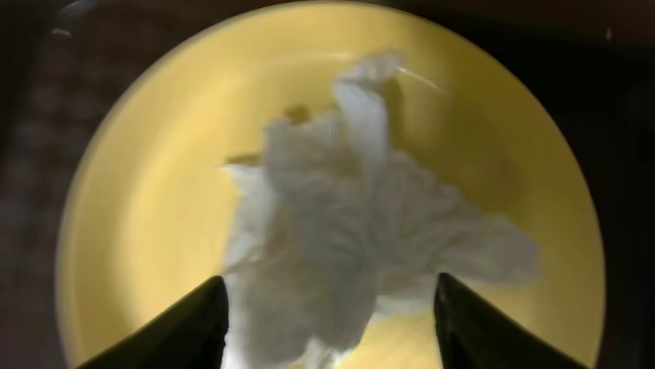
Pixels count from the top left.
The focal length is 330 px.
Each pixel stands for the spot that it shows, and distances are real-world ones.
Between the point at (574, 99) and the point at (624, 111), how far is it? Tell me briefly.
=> ~1.9 centimetres
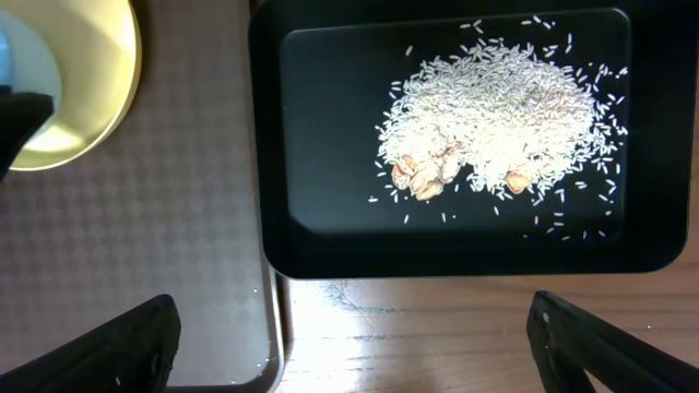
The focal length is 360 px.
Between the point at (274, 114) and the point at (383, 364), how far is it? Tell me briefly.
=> ~21.6 centimetres
